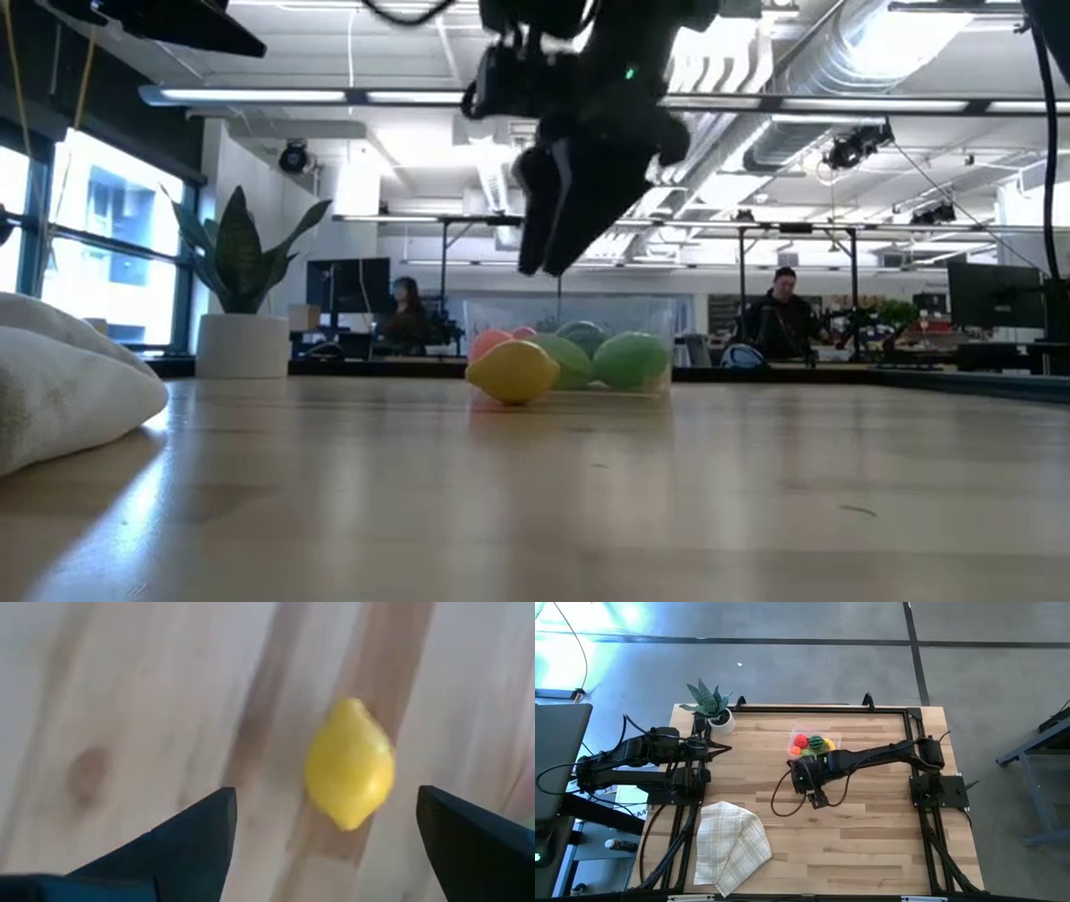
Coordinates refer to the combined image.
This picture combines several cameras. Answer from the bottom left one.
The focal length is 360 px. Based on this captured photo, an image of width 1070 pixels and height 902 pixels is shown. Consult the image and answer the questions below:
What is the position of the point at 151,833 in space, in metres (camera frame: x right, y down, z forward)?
(-0.024, 0.017, 0.077)

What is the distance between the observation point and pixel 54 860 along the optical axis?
0.613 feet

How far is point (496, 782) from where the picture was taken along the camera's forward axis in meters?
0.207

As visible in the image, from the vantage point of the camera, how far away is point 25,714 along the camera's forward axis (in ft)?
0.608

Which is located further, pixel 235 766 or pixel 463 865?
pixel 235 766

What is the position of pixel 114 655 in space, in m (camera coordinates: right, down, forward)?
(-0.079, -0.050, 0.188)

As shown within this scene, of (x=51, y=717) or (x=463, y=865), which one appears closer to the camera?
(x=463, y=865)

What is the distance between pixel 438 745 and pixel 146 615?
0.180m

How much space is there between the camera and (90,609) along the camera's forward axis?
0.611 ft

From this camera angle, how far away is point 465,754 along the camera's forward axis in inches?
8.09

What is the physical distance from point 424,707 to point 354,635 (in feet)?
0.198

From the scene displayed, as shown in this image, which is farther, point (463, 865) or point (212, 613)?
point (212, 613)

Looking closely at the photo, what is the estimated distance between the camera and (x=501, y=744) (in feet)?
0.681

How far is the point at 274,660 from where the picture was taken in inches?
7.69

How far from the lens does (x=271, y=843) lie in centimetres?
19.6

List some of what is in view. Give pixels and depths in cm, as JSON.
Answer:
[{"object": "toy lemon", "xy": [349, 765], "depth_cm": 16.5}]

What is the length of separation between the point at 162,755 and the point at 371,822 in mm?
121

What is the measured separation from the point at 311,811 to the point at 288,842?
0.021 metres
